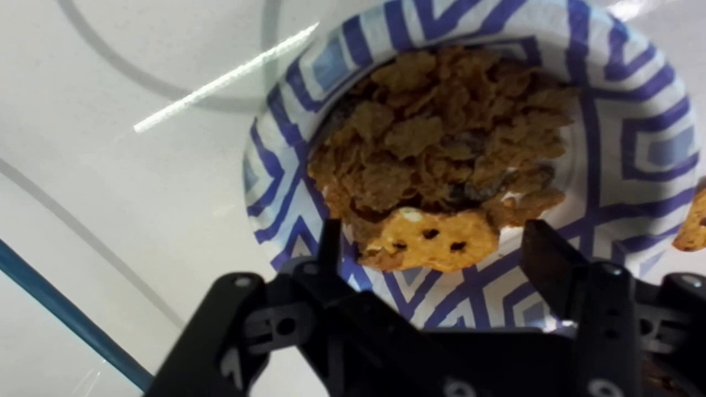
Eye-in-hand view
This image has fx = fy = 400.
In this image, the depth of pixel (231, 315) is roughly 4 in.
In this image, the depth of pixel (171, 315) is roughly 10 in.
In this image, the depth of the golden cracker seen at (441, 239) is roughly 7 in.
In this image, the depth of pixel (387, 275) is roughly 7 in.
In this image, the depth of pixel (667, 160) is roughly 5 in.
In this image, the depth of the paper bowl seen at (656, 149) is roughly 5 in.
